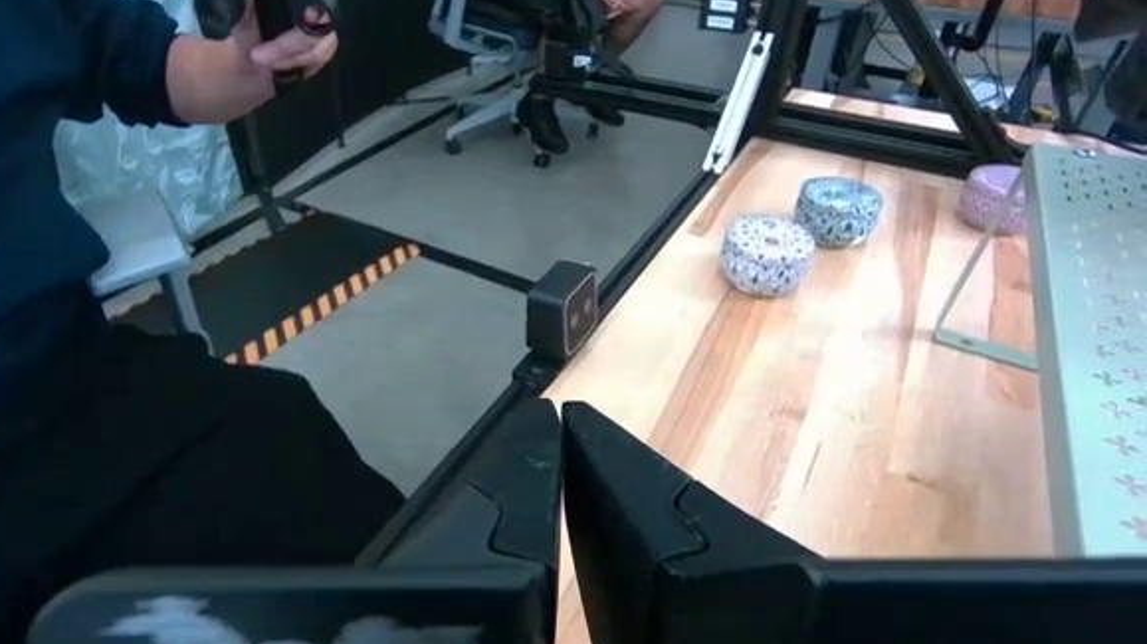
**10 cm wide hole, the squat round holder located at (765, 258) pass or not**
yep

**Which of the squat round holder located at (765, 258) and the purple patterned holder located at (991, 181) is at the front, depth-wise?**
squat round holder

